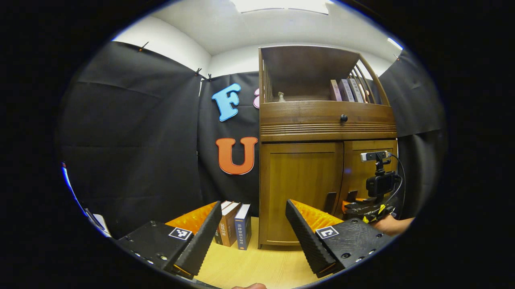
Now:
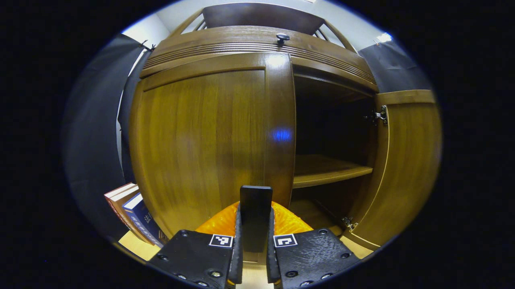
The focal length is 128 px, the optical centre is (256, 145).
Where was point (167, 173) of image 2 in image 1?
[285, 195]
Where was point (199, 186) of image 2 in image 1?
[303, 200]
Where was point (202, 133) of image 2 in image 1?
[309, 178]
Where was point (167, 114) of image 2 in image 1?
[289, 167]
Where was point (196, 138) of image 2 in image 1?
[306, 180]
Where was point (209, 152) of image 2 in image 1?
[312, 185]
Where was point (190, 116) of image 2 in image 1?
[304, 170]
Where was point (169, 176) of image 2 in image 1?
[286, 196]
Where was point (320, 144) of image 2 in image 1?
hidden
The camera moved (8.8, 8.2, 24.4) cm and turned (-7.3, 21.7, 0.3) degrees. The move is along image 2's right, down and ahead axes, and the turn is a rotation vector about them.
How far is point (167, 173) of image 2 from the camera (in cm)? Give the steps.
In image 1: (285, 195)
Lens distortion: too large to triangulate
Depth: about 17.0 cm
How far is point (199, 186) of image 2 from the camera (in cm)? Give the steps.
In image 1: (303, 200)
Lens distortion: too large to triangulate
Depth: about 17.0 cm
